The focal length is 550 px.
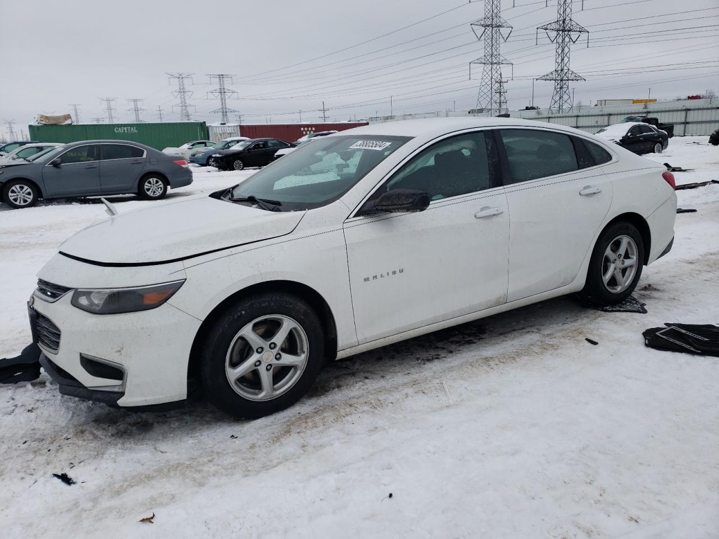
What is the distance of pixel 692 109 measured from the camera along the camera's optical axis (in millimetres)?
40219

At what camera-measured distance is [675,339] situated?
3.95 metres

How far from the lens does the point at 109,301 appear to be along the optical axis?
2.73 metres

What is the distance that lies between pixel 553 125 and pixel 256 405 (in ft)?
10.1

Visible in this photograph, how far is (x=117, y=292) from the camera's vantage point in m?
2.72

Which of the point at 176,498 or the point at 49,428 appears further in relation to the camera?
the point at 49,428

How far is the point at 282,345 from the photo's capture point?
309 cm

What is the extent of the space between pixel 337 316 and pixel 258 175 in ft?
5.39

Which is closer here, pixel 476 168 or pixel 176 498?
pixel 176 498

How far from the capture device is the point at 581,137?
175 inches

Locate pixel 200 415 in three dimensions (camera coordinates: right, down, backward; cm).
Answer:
(-94, 87, -327)

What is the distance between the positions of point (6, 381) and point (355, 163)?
268cm

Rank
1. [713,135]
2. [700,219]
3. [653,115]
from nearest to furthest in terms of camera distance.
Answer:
1. [700,219]
2. [713,135]
3. [653,115]

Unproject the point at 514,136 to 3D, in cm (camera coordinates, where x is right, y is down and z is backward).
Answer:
(115, -99, -408)

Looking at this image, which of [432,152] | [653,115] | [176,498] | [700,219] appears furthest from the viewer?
[653,115]

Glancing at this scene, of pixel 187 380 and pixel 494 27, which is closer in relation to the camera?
pixel 187 380

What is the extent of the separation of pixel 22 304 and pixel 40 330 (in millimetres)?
2652

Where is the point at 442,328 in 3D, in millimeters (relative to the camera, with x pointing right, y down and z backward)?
(551, 390, -3654)

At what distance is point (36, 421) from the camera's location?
10.5ft

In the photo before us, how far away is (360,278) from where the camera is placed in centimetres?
324

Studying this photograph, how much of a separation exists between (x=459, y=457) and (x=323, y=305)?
1.12 m

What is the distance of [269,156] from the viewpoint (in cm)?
2470

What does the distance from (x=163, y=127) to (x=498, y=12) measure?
29.2 m
